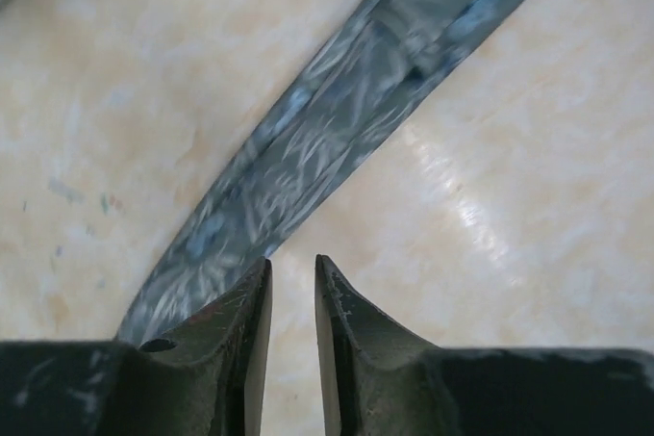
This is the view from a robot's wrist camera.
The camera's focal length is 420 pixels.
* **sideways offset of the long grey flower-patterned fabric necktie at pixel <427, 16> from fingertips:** right: 2.8 in
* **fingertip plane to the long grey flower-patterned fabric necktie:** 5.5 in
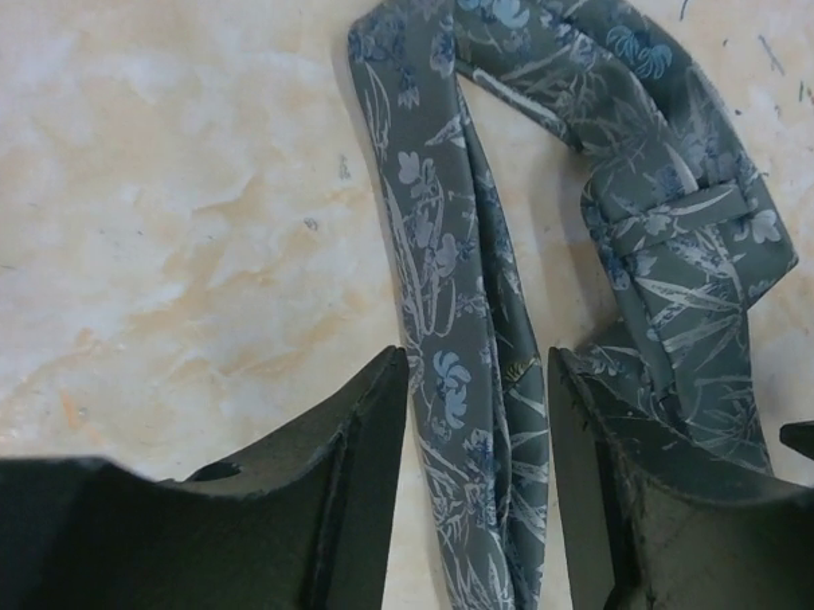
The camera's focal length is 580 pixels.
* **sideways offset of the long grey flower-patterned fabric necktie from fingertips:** right: 0.6 in
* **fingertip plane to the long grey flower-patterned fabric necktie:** 5.4 in
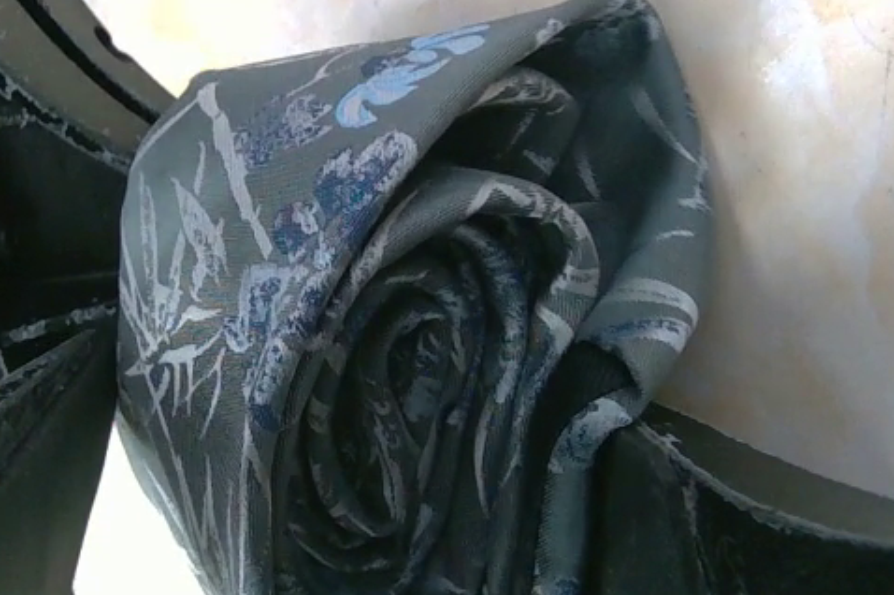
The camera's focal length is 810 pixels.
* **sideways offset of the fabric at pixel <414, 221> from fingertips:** right: 0.6 in
